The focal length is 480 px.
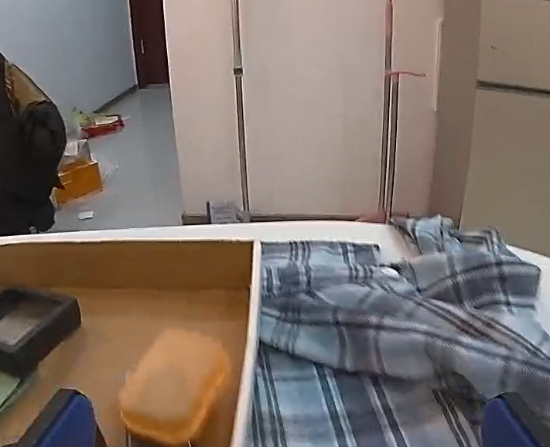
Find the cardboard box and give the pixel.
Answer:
[244,362]

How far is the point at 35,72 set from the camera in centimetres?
267.8

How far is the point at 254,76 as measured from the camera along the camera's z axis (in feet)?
5.198

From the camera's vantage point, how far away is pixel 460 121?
1241mm

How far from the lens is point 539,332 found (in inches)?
9.24

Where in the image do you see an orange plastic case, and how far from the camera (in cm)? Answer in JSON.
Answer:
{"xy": [175, 385], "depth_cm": 20.9}

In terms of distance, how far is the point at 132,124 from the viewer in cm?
327.4

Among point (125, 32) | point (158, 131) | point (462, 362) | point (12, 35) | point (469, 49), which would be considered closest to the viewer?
point (462, 362)

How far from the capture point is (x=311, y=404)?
0.246 metres

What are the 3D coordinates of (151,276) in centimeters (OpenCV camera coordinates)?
(-8.7, 3.6, 32.4)

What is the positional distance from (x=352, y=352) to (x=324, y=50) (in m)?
1.416

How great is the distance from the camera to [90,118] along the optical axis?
125.14 inches

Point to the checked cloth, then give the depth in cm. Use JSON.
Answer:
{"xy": [387, 439], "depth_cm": 22.1}

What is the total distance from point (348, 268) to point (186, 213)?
1.621 meters

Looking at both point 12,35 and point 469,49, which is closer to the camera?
point 469,49

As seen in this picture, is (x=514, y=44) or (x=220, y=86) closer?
(x=514, y=44)

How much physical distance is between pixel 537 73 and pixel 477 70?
0.159m

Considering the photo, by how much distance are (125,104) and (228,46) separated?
256.1 centimetres

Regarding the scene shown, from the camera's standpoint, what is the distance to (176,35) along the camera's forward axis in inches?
61.10

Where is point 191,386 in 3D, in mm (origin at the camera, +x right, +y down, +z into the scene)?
(-39, 75, 209)
